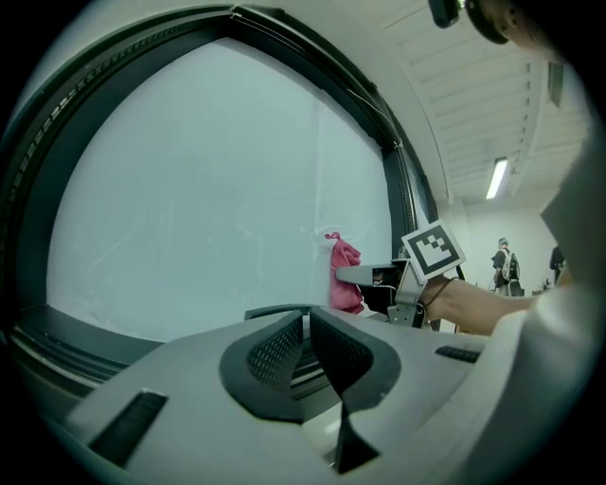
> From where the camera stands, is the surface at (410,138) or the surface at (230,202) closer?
It's the surface at (230,202).
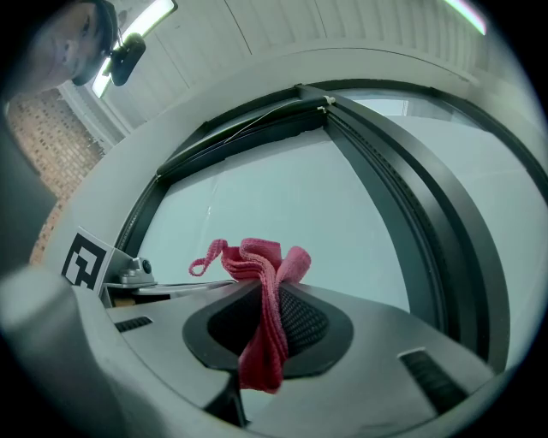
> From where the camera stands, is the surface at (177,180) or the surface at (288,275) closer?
It's the surface at (288,275).
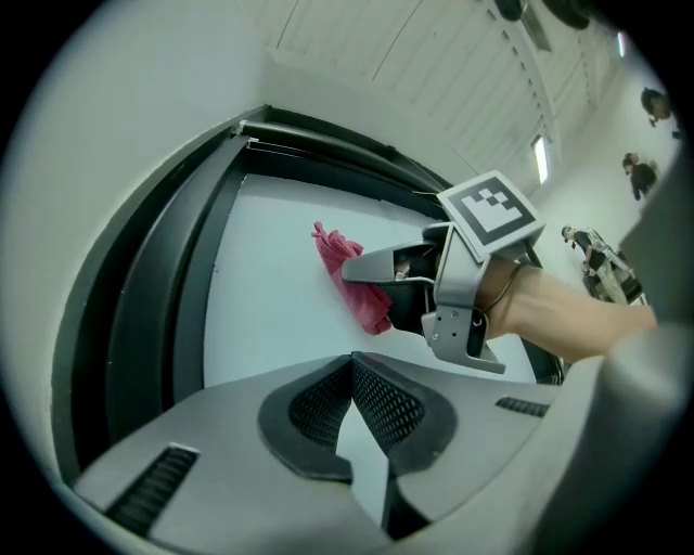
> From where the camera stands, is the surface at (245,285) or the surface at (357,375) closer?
It's the surface at (357,375).
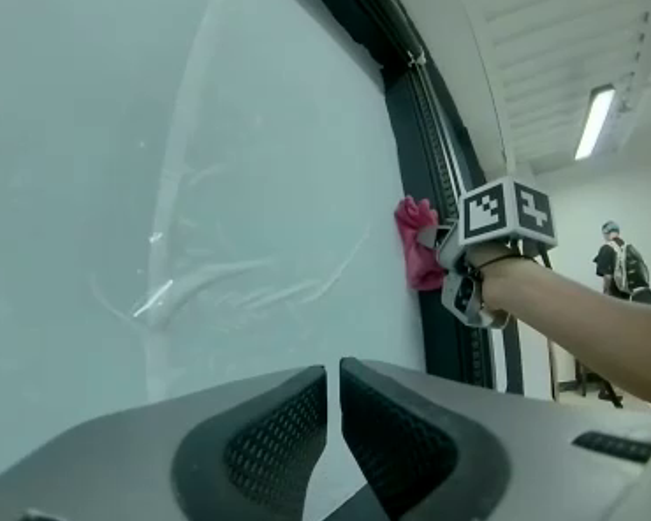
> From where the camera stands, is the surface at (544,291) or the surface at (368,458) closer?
It's the surface at (368,458).
